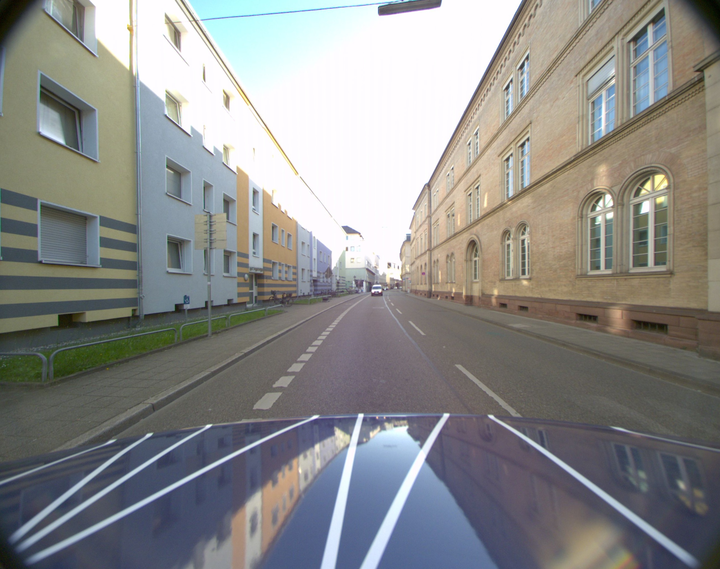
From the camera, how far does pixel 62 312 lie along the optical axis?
19.3 ft

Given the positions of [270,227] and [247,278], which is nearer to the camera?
[247,278]

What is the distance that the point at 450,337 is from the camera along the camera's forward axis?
26.5 ft

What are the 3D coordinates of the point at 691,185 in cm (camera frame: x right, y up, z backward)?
(734, 226, -562)

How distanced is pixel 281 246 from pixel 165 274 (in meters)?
11.4

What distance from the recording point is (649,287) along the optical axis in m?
6.47

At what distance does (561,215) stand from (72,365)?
46.3 ft

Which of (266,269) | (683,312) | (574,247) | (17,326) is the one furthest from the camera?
(266,269)

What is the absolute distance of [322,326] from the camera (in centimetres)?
1035

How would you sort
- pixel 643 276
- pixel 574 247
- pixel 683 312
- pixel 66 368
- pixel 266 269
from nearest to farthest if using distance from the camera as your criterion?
1. pixel 66 368
2. pixel 683 312
3. pixel 643 276
4. pixel 574 247
5. pixel 266 269

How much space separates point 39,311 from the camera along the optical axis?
5467mm

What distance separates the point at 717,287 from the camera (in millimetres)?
4896

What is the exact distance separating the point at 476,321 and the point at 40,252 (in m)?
14.6

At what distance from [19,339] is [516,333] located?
13.1 meters

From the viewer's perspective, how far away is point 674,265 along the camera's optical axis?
592 cm

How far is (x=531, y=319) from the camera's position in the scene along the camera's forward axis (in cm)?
1119

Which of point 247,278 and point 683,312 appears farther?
point 247,278

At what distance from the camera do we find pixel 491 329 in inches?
393

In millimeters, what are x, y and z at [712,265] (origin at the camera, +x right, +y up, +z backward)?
(6894, 435, -4966)

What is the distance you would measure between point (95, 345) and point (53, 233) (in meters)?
2.80

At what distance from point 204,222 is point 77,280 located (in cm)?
319

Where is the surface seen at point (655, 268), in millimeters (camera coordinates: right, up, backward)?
(7638, 481, -6570)

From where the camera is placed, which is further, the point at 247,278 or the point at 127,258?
the point at 247,278
